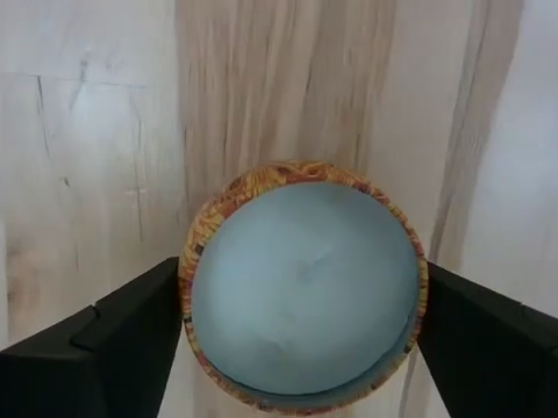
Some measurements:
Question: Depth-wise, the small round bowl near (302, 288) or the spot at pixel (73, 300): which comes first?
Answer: The small round bowl near (302, 288).

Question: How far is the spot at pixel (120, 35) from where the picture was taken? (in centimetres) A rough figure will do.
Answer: 12 centimetres.

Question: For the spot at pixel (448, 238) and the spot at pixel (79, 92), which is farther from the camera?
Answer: The spot at pixel (448, 238).

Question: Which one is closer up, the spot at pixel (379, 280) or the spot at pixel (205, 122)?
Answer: The spot at pixel (379, 280).

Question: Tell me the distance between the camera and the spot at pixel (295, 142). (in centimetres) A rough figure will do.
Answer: 13 centimetres.

